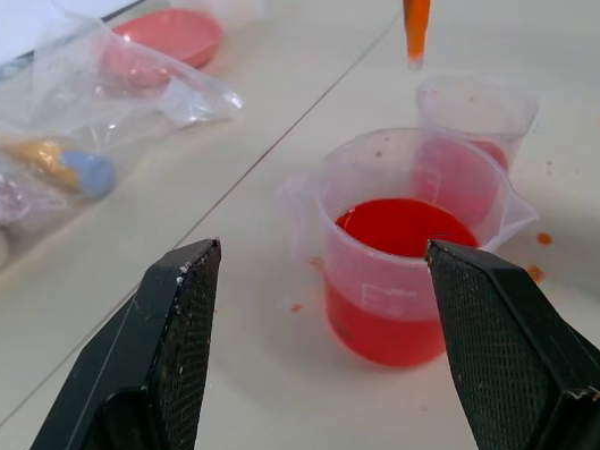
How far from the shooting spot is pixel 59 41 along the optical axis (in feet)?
1.45

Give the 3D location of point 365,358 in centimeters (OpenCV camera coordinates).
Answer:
(3.8, 7.8, 25.9)

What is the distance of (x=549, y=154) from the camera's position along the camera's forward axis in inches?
14.48

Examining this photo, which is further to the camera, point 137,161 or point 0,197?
point 137,161

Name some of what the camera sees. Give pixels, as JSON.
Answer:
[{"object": "beaker", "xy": [406, 251]}]

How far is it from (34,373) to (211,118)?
0.853 ft

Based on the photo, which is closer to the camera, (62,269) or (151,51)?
(62,269)

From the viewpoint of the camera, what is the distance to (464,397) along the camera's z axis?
0.09m

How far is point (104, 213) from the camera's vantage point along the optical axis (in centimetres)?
35.8

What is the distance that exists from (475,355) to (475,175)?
16.7cm

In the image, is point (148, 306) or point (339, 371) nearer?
point (148, 306)

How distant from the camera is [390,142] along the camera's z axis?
0.24 m

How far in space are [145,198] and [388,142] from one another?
216 mm

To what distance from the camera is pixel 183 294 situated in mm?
72

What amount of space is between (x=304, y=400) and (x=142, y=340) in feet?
0.66

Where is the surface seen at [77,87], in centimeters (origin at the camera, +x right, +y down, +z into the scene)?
(-21.5, -13.3, 41.8)

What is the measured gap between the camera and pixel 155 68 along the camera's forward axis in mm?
416

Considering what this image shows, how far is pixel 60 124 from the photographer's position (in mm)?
391
